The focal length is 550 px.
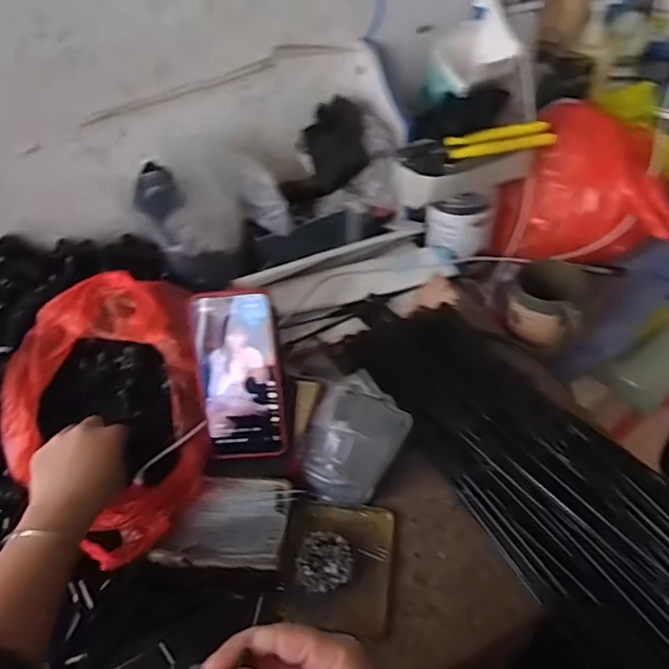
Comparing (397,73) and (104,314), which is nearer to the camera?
(104,314)

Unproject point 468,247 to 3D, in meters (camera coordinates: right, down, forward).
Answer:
(0.195, -0.126, 0.804)

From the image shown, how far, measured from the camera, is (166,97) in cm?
69.2

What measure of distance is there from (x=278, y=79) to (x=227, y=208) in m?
0.201

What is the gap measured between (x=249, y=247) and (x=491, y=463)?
420 millimetres

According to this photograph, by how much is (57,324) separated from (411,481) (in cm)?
41.2

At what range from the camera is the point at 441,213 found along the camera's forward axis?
0.783m

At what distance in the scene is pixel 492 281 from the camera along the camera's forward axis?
0.822 meters

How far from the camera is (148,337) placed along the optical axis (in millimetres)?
555

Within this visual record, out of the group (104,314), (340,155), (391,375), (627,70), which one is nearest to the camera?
(104,314)

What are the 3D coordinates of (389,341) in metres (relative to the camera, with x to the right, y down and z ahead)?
(0.067, 0.009, 0.678)

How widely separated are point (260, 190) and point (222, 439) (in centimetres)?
32.6

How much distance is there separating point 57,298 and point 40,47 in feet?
0.945

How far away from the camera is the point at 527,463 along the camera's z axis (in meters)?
0.546

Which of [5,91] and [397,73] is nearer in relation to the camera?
[5,91]

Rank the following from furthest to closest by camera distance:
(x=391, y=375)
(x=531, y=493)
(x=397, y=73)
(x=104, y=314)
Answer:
(x=397, y=73)
(x=391, y=375)
(x=104, y=314)
(x=531, y=493)

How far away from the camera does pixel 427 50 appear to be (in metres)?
0.802

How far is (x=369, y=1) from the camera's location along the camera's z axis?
0.742 metres

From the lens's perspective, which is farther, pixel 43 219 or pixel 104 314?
pixel 43 219

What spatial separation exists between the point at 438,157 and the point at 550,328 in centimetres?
27.2

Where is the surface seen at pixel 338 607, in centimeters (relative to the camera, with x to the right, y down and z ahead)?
(0.4, 24.3, 49.2)

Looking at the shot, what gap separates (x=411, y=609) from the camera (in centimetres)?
48.8

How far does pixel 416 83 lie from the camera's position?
0.821 m
